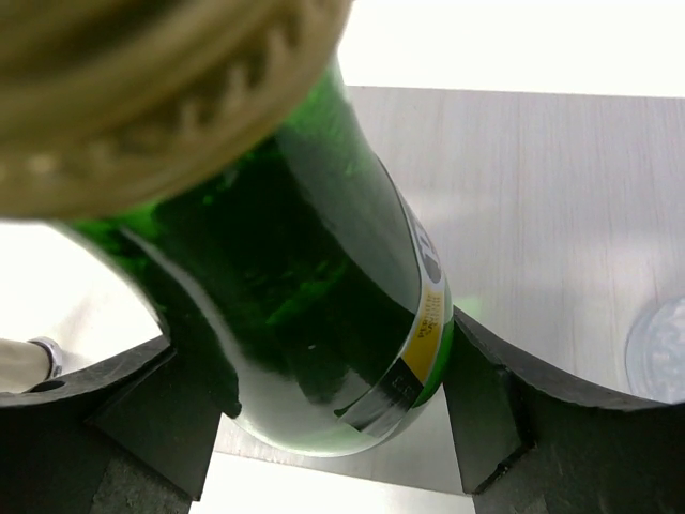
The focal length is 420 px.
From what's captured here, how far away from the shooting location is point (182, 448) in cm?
9.7

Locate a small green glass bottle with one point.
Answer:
(321, 269)

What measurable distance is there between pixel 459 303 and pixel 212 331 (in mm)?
136

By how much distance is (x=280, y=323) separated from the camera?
0.072 m

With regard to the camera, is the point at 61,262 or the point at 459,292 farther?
the point at 61,262

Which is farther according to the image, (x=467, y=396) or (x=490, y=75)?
(x=490, y=75)

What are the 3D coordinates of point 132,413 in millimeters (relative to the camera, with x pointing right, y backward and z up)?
(-40, -75, -29)

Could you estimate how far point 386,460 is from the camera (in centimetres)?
17.1

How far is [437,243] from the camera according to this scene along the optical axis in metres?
0.199

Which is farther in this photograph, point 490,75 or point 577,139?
point 490,75

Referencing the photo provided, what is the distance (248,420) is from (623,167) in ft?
0.669

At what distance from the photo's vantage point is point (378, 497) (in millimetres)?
168

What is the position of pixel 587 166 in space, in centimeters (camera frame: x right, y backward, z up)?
(11.5, -20.4, 4.3)

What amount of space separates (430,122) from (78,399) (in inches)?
7.98

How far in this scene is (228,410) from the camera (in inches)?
3.85

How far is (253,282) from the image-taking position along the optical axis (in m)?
0.066

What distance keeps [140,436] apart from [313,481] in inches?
4.46

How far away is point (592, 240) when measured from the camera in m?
0.191
